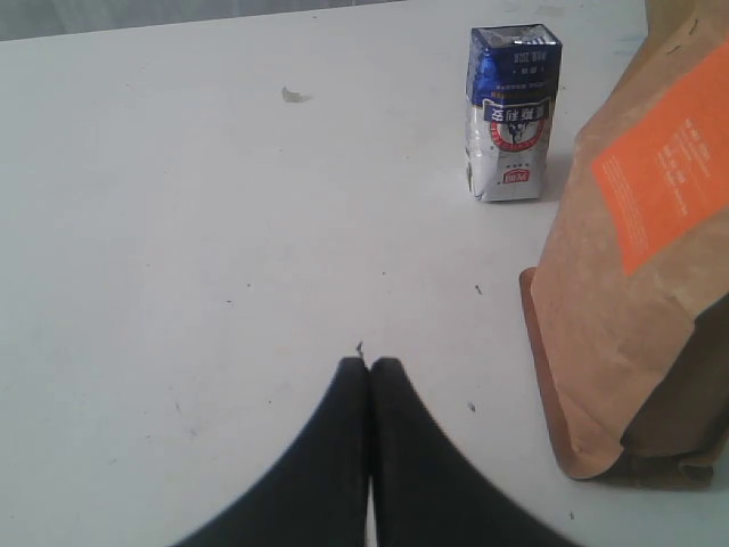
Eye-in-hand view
> What is the two-direction offset between the gripper axis and the orange label? Use centimetres.
right by 9.9, then up by 2.8
> Which way should the end effector shift to line up with the brown pouch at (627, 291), left or right?
right
> With 20 cm more along my pointing direction, would I still be short of the brown pouch?
No.
> remaining TCP advance to the orange label? Use centimetres.
8.6
